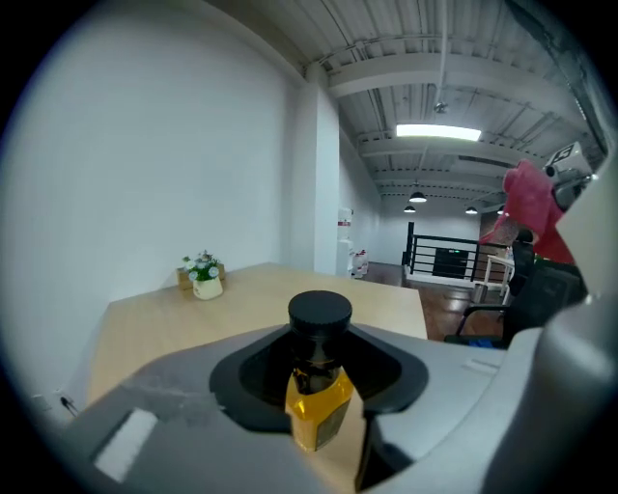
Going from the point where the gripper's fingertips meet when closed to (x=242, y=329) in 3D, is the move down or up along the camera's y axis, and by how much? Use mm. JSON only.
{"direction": "down", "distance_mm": 169}

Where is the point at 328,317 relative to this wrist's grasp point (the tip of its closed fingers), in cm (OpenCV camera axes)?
(0.2, -1.1, -2.5)

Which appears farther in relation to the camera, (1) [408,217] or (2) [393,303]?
(1) [408,217]

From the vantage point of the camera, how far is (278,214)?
1.148 m

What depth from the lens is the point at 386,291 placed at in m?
0.592

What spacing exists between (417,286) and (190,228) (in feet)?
10.853

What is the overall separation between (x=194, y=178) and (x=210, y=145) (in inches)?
8.86

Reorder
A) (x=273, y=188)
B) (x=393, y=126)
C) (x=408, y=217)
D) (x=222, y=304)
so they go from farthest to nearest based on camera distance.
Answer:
1. (x=408, y=217)
2. (x=393, y=126)
3. (x=273, y=188)
4. (x=222, y=304)

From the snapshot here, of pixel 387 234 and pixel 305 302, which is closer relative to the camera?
pixel 305 302

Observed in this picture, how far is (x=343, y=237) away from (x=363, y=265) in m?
1.243

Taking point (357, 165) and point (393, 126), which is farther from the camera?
point (357, 165)

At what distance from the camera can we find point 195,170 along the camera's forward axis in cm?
58.2

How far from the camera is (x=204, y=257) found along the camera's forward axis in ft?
1.565

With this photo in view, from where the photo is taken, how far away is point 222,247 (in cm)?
77.8

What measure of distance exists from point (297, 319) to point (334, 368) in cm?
5.8

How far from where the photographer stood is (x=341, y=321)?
3.30 inches

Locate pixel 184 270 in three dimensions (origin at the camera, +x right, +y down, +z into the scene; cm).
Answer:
(-58.4, 10.1, 54.3)

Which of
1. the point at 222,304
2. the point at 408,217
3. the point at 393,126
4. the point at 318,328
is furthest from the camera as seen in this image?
the point at 408,217

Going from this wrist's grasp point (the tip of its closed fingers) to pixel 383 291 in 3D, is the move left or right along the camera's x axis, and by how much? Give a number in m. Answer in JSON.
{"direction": "right", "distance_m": 0.310}

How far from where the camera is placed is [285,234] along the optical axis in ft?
4.074

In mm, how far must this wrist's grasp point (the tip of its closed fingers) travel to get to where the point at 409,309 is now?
500

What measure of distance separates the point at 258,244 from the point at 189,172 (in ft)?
2.033

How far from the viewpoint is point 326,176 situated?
1.269 m

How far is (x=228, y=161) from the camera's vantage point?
2.388 ft

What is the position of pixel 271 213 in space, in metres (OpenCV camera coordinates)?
(-0.309, -0.273, 1.089)

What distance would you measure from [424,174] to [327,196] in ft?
13.153

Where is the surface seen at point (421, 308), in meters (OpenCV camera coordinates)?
(0.401, 0.218, 0.437)
